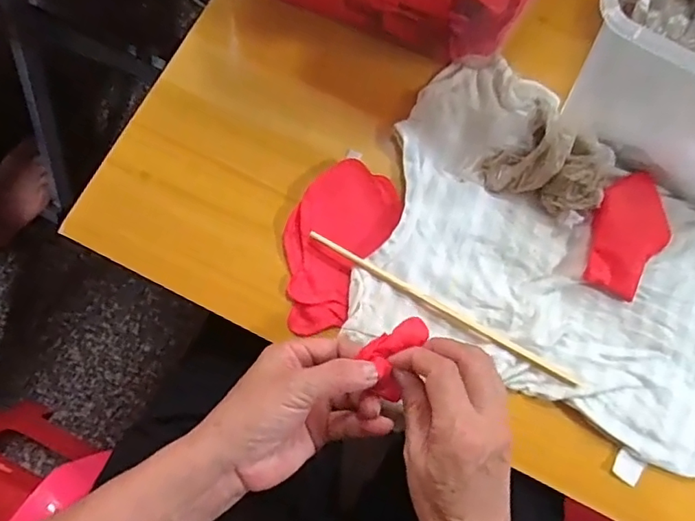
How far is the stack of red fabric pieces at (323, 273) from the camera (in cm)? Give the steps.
Endpoints: (376, 174), (291, 332)
Real span ≈ 14.2 cm
Apparent span = √((376 − 291)² + (332 − 174)²) = 179 px
Focal length ≈ 540 px
Depth = focal length × real span / apparent span = 540 × 14.2 / 179 = 42.8 cm
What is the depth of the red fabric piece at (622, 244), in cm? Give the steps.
Endpoints: (652, 178), (595, 288)
Real span ≈ 9.7 cm
Apparent span = √((652 − 595)² + (288 − 178)²) = 124 px
Depth = focal length × real span / apparent span = 540 × 9.7 / 124 = 42.2 cm
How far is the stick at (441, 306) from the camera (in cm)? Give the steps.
Endpoints: (309, 236), (579, 384)
Real span ≈ 23.5 cm
Apparent span = √((579 − 309)² + (384 − 236)²) = 308 px
Depth = focal length × real span / apparent span = 540 × 23.5 / 308 = 41.2 cm
